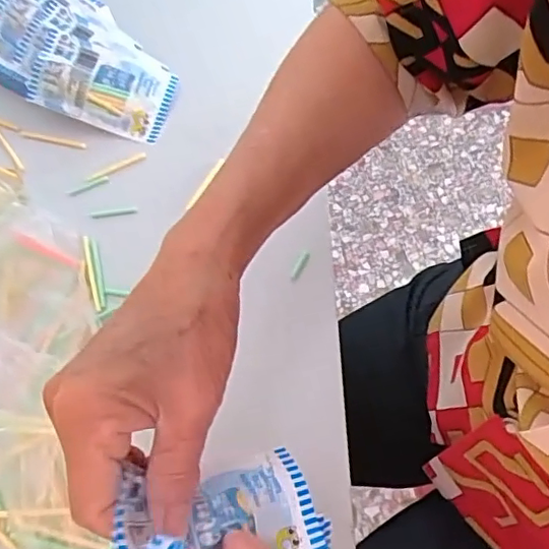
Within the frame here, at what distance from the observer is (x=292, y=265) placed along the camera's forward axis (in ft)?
1.405

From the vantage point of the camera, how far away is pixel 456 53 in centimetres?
29.6

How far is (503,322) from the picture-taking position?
30.0 cm

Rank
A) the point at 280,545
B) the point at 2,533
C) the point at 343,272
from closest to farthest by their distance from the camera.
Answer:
the point at 280,545 < the point at 2,533 < the point at 343,272

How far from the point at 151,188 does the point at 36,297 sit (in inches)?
4.77

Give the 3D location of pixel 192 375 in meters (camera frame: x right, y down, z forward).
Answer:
(-0.033, 0.041, 0.236)

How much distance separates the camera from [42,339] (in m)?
0.407

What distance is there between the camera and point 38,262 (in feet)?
1.392

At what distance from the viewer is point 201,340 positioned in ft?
0.787

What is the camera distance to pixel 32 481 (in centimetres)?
37.0

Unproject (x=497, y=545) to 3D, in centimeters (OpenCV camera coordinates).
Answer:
(16.2, 19.6, 41.0)

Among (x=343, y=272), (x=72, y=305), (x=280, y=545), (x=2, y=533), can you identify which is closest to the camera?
(x=280, y=545)

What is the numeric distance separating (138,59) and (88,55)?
39mm

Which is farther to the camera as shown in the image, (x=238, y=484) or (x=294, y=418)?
(x=294, y=418)

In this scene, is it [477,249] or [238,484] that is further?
[477,249]

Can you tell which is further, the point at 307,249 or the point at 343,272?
the point at 343,272

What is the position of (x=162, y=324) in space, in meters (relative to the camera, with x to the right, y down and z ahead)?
(-0.045, 0.020, 0.236)

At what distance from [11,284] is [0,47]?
21.2 cm

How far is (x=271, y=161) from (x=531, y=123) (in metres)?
0.118

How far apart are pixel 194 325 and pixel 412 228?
1.052 meters

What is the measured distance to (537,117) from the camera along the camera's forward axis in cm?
24.5

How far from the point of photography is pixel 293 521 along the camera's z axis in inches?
10.41

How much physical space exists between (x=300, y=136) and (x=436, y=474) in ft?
0.926
